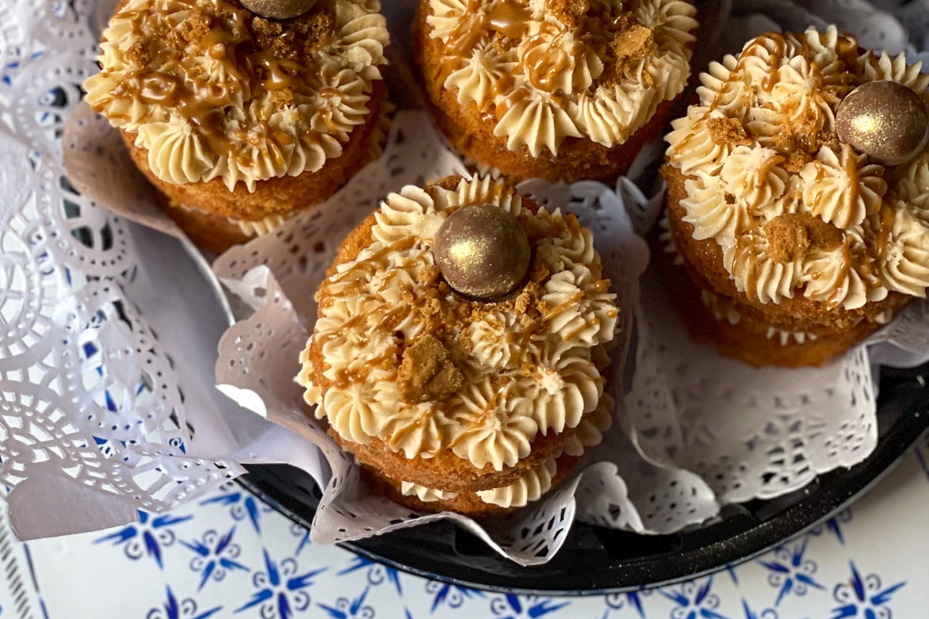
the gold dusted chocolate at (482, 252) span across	2 centimetres.
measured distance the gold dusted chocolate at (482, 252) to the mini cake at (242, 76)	6 centimetres.
